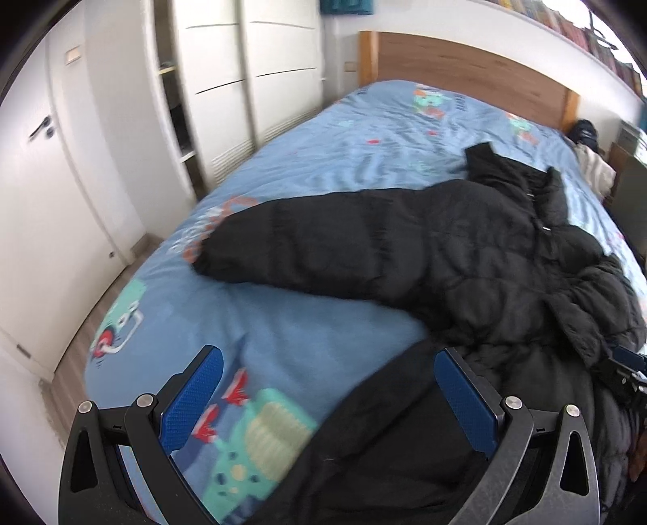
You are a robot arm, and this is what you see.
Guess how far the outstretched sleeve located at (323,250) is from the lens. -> 31.3 cm
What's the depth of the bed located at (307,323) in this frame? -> 29.8 cm
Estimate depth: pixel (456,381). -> 8.3 cm
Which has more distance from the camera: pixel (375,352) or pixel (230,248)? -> pixel (230,248)
